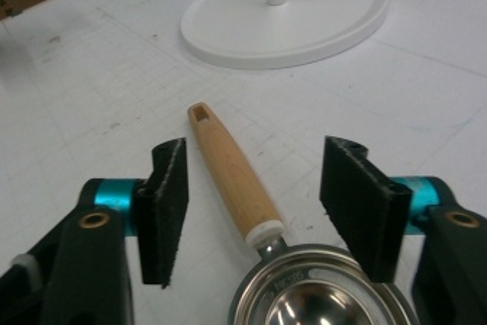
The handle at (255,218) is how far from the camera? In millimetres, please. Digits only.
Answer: 154
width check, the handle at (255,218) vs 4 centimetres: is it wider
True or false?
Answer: False.
